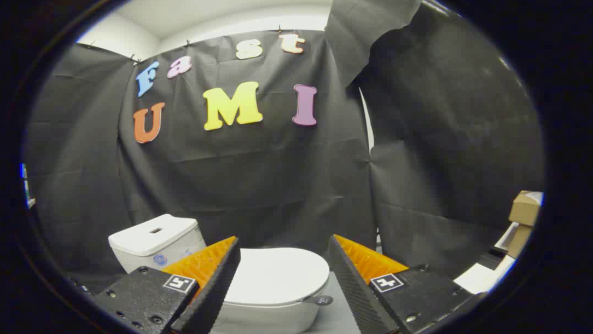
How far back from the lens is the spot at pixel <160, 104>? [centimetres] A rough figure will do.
Approx. 99 cm
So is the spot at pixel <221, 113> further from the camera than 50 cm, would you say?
Yes
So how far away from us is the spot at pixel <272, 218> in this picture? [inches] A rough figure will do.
Approx. 45 in
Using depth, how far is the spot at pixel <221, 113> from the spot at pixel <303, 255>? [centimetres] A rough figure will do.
Approx. 106 cm
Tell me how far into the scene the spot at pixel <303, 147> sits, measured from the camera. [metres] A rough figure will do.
Approx. 1.13 m
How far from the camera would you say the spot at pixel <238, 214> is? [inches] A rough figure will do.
Approx. 44 in
